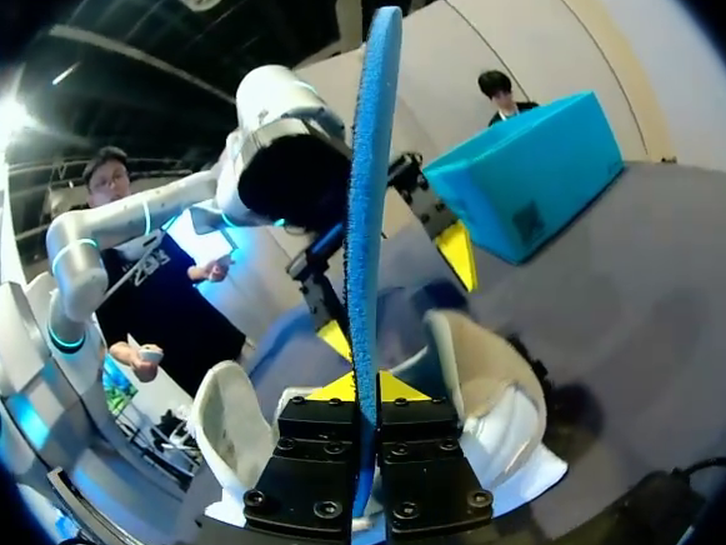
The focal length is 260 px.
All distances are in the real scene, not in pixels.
**From pixel (409, 285), how far is pixel (491, 350)? Round it.**
Approximately 36 centimeters.

**Which is more close to camera, pixel (491, 350) or pixel (250, 368)?**
Pixel (491, 350) is closest.

**Is pixel (409, 285) further away from the camera than pixel (412, 100)?**
nope

**What's the depth of pixel (387, 253) in this frame? Round it.**
The depth is 71 centimeters.

**Work out how far pixel (524, 76) is from the camera's viewpoint. Round it.**
Close to 117 centimeters.

**Estimate the distance between the camera and pixel (475, 88). Round it.**
135 centimeters from the camera.

**How far is pixel (412, 100) located from pixel (387, 253)? Round it.**
Close to 142 centimeters.

